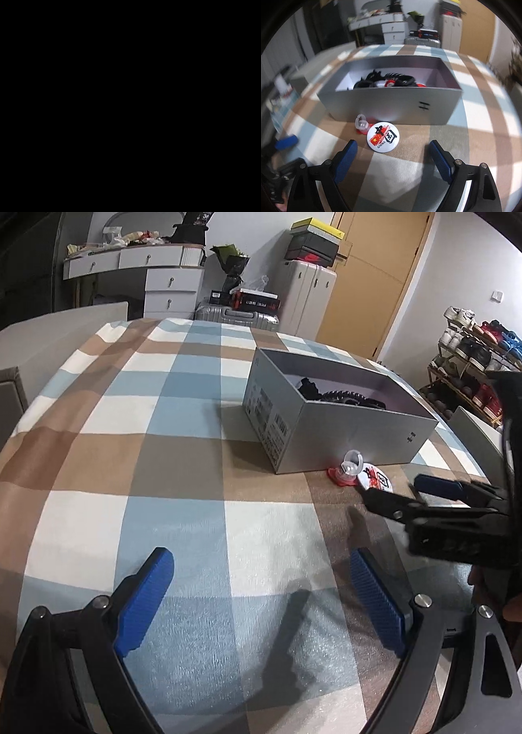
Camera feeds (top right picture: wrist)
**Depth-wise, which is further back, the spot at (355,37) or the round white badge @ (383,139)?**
the spot at (355,37)

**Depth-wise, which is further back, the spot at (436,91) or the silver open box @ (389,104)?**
the silver open box @ (389,104)

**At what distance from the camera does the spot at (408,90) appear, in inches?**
3.6in

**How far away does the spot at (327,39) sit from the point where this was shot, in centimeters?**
131.2cm

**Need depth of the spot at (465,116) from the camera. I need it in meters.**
0.138m

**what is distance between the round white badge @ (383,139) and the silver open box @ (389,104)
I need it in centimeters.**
4.5cm

